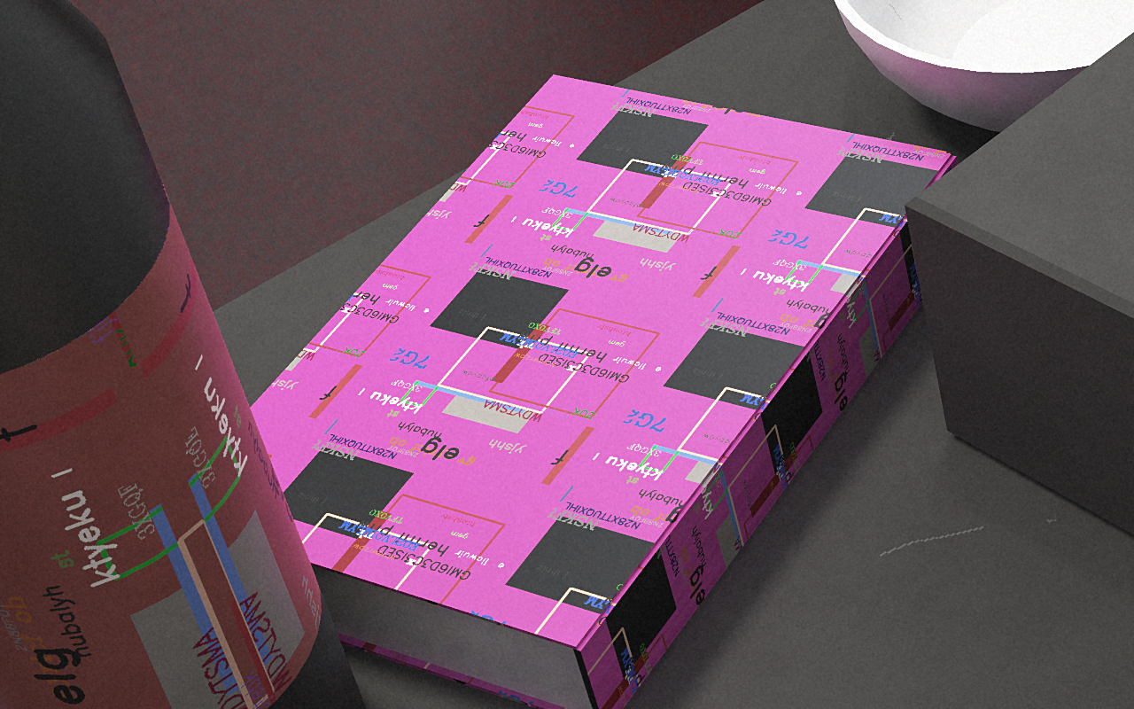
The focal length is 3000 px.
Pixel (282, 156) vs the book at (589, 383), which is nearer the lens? book at (589, 383)
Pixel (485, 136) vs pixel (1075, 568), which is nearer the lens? pixel (1075, 568)
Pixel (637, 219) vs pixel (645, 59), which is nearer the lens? pixel (637, 219)
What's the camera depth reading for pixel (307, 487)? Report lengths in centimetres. 70.8
